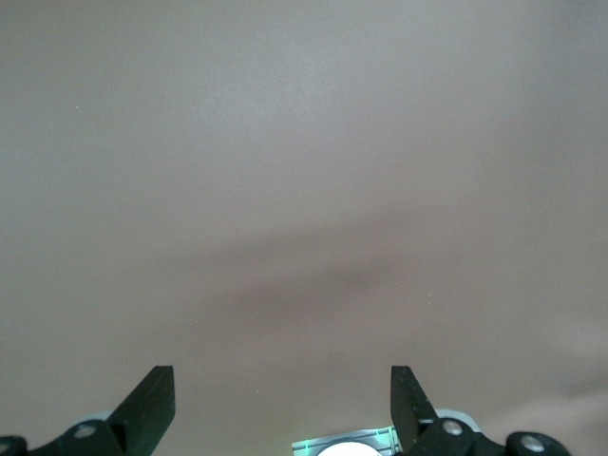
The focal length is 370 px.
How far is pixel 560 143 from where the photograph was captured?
0.570 meters

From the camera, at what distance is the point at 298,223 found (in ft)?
1.907

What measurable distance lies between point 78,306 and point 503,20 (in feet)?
2.571

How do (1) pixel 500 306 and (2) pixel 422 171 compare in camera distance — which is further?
(1) pixel 500 306

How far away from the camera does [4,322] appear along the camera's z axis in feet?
1.961

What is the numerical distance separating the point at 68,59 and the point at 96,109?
0.238ft

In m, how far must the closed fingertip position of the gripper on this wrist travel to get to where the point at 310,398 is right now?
0.551

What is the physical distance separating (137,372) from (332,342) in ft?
1.124

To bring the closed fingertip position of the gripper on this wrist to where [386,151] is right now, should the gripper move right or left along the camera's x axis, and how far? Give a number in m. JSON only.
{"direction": "right", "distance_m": 0.131}

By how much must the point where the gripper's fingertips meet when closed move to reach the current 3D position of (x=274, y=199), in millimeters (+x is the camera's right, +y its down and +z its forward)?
(-40, -112, 406)

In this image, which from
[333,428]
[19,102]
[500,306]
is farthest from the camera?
[333,428]

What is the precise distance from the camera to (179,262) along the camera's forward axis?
1.928 ft

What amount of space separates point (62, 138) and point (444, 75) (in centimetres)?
56.6

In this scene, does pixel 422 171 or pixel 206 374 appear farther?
pixel 206 374

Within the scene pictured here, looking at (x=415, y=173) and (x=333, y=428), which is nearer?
(x=415, y=173)

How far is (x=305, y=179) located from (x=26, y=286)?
1.571 feet

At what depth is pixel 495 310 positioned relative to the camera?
63.5 centimetres

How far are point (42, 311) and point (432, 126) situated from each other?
27.07 inches

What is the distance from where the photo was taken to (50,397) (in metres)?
0.636

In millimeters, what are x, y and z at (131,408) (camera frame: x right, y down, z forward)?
(-56, 56, 116)

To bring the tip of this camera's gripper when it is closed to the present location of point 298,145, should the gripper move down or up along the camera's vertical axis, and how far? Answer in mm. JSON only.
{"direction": "up", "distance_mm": 191}

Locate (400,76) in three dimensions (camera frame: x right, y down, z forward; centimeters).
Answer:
(13.6, -22.7, 53.5)

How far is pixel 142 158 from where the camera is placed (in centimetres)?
54.5

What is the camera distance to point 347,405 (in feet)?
2.191

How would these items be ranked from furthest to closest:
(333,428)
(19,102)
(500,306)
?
1. (333,428)
2. (500,306)
3. (19,102)

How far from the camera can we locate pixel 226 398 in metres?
0.653

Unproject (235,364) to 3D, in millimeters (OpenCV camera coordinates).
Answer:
(-125, 229, 637)
